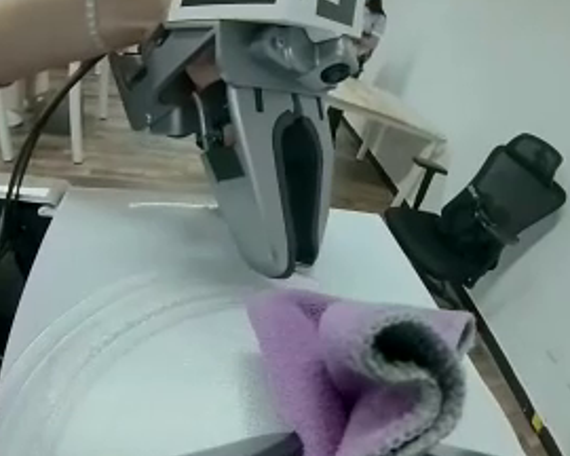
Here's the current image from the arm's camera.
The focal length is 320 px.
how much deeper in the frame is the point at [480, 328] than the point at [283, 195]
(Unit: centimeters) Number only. 153.8
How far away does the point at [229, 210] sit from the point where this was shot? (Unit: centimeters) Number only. 16.9
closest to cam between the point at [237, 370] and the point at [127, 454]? point at [127, 454]
